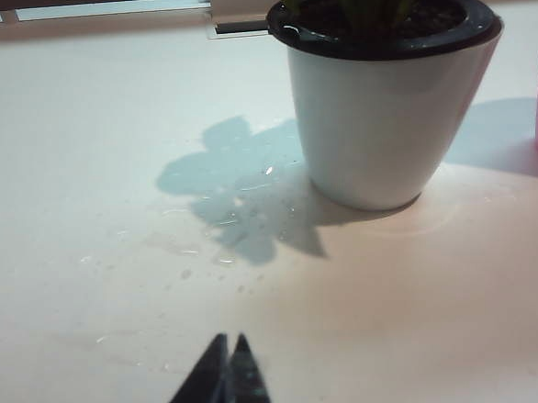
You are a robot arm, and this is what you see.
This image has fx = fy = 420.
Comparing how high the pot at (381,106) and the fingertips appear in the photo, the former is higher.
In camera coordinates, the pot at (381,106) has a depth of 23 cm.
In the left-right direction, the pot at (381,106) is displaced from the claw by 7 cm to the right.
